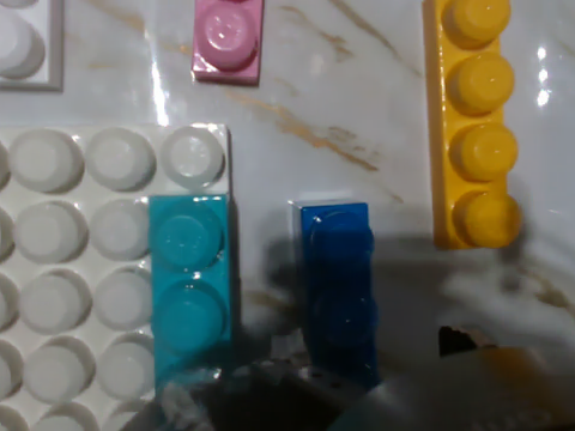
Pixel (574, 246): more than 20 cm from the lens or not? Yes
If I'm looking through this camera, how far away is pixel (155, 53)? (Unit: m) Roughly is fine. About 0.27 m from the camera.
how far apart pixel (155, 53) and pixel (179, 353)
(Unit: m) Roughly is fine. Close to 0.15 m.
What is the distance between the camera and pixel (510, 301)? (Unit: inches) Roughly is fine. 12 in from the camera.
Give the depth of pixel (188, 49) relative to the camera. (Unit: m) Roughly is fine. Around 0.27 m.
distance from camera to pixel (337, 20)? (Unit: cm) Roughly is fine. Its depth is about 28 cm.
